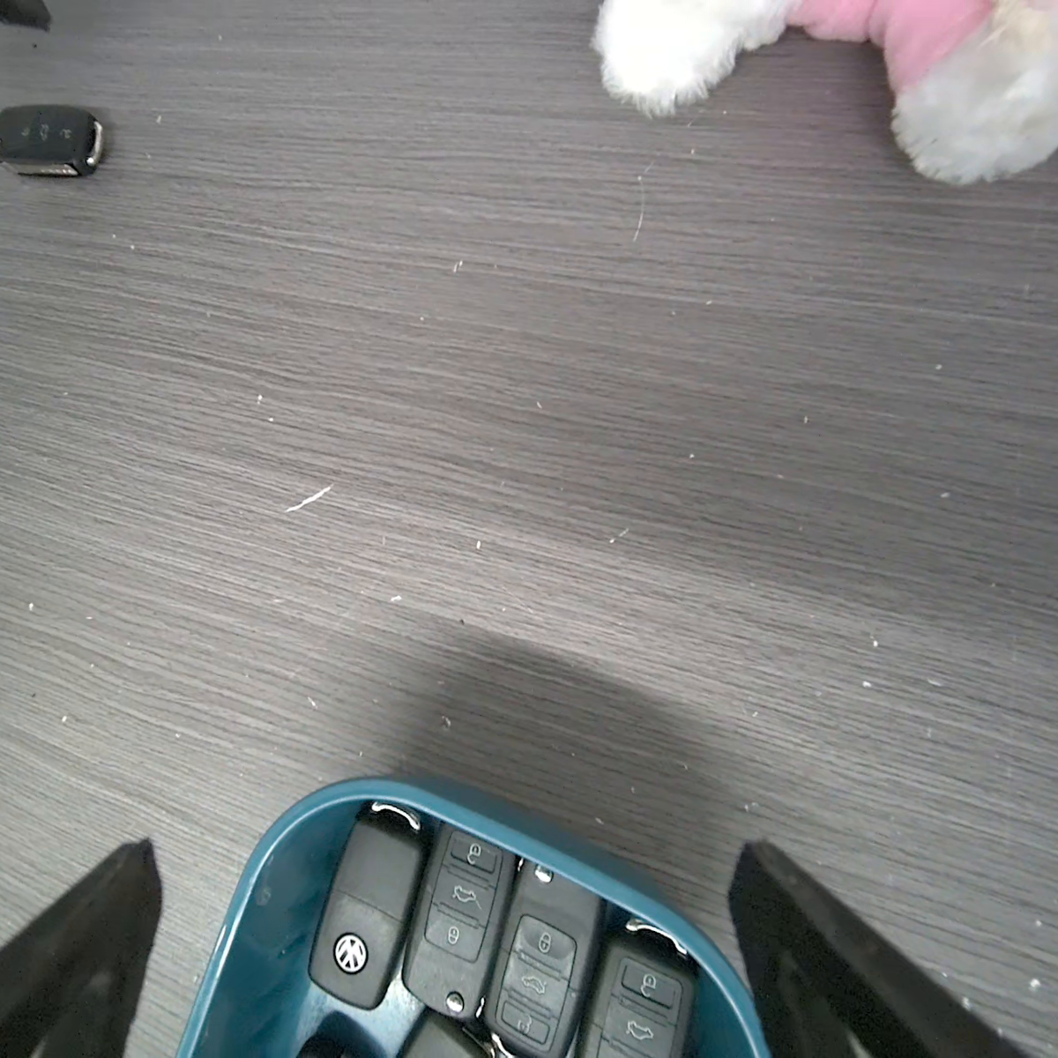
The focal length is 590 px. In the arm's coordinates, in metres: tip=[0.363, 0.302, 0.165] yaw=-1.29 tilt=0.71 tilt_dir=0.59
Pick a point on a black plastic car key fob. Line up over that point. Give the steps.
Black plastic car key fob: pixel (467, 879)
Spot straight below the gripper: (563, 748)
Gap right in the picture ≈ -0.033 m
Gap up in the picture ≈ -0.041 m
Picture right, in the arm's axes = (cos(yaw), sin(yaw)) = (cos(-1.29), sin(-1.29)) = (0.277, -0.961)
Picture up, in the arm's axes = (-sin(yaw), cos(yaw)) = (0.961, 0.277)
Move = gap right · picture right + gap up · picture up = -0.033 · (0.277, -0.961) + (-0.041) · (0.961, 0.277) = (-0.049, 0.020) m
New position = tip + move = (0.363, 0.302) + (-0.049, 0.020) = (0.314, 0.322) m
Length of the move = √((-0.049)² + 0.020²) = 0.053 m
Lined up before the move (within 0.02 m)? 0.053 ≥ 0.02, so no
